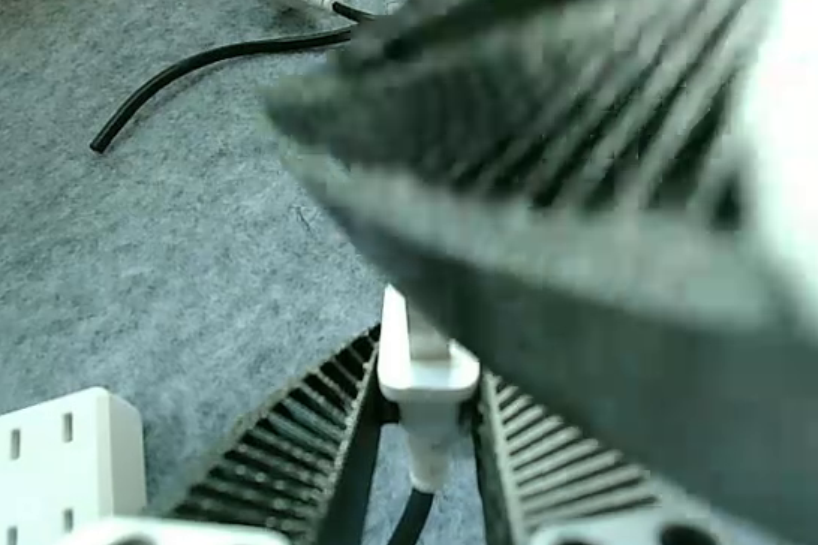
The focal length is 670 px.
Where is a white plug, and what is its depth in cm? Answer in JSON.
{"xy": [427, 373], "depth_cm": 10.7}
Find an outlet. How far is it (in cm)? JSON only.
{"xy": [62, 463], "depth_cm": 16.1}
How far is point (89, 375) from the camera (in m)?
0.188
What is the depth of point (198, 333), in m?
0.192
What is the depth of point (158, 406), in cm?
17.9
